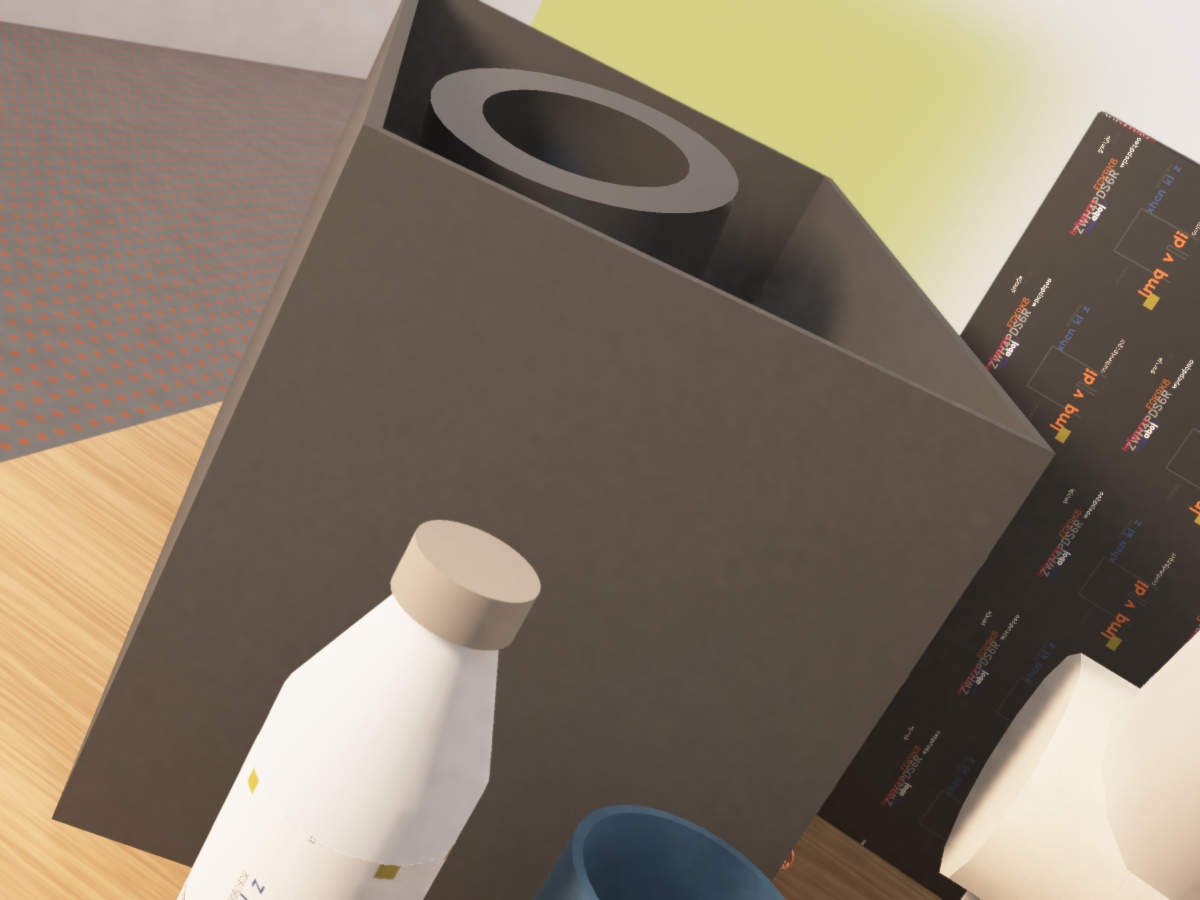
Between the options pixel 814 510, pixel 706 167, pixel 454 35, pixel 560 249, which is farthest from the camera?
pixel 454 35

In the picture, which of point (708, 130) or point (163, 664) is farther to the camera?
point (708, 130)

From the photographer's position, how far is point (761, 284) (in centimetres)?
70.7

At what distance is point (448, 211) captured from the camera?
383 mm

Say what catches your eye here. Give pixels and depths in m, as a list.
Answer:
- bottle (377, 737): 0.335 m

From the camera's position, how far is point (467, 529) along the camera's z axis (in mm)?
353

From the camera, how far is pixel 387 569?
0.42 meters

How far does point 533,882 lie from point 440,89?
0.27 meters

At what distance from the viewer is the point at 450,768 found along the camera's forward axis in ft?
1.12

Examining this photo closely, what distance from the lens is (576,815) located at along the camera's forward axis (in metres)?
0.46

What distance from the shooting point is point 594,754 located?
0.45 meters

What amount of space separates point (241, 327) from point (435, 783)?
241.9 centimetres

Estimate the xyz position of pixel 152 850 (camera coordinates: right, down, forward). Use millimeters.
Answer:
(-129, 115, 453)

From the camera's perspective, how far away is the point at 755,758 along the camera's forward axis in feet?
1.49

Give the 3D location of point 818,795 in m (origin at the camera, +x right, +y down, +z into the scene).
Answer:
(0.064, 0.101, 0.461)

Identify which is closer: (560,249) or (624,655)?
(560,249)

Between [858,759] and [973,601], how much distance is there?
8.4 cm

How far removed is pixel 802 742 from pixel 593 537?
0.09m
